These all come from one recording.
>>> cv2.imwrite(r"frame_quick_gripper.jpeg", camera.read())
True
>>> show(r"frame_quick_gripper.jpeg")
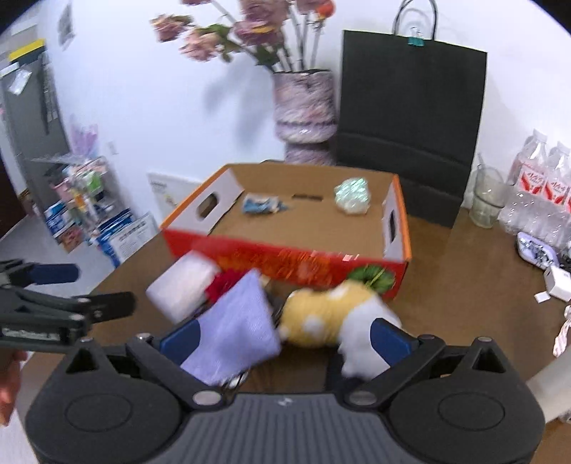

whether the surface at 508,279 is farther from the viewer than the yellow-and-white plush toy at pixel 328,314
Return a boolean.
true
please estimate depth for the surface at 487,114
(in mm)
337 millimeters
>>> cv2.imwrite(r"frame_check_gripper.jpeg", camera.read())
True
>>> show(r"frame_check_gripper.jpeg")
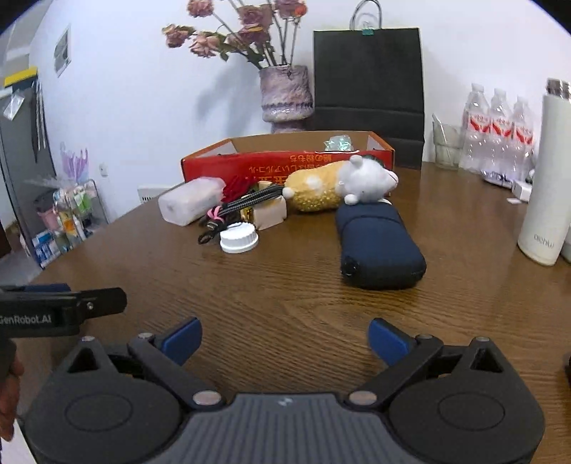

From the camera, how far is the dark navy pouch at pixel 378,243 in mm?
198 millimeters
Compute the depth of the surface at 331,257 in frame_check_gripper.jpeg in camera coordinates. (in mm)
244 millimeters
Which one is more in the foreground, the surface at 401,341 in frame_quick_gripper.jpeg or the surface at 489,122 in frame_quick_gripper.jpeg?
the surface at 401,341 in frame_quick_gripper.jpeg
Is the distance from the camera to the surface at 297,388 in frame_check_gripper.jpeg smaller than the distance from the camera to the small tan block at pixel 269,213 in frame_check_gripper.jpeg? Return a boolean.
true
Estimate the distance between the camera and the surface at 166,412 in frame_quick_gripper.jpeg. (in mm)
47 millimeters
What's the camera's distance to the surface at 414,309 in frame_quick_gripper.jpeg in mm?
299 millimeters
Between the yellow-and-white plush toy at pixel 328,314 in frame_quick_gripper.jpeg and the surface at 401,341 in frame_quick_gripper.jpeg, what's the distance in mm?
149 millimeters
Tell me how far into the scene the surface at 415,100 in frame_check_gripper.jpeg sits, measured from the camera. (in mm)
422 millimeters
